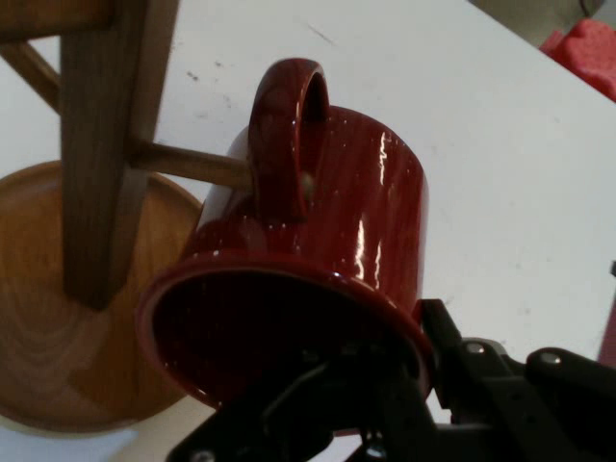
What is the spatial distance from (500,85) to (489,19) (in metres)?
0.092

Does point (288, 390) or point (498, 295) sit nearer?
point (288, 390)

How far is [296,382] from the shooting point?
13.0 cm

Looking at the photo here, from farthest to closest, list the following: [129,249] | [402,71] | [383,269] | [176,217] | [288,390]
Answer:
[402,71]
[176,217]
[129,249]
[383,269]
[288,390]

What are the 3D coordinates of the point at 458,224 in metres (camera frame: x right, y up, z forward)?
(0.109, 0.004, 0.423)

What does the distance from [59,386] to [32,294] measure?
4.9cm

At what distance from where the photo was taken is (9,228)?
306 mm

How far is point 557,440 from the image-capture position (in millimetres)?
97

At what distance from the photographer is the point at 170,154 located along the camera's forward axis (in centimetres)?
19.3

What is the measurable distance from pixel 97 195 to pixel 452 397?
5.77 inches

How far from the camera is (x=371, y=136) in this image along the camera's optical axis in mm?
186

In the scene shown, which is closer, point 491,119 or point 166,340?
point 166,340

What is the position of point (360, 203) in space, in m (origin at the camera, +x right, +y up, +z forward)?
(0.014, 0.007, 0.159)

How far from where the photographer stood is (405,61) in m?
0.499

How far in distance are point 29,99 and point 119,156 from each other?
0.210 m

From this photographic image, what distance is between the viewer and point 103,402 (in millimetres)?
282

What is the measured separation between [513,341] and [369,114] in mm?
197

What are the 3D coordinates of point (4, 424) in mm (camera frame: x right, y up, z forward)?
(-139, -89, 269)

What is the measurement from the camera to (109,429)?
27.8 cm

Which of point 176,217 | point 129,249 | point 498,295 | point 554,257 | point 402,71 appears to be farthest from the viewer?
point 402,71

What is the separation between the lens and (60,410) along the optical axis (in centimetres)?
27.3

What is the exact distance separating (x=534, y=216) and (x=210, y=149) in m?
0.253

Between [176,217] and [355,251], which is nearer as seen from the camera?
[355,251]
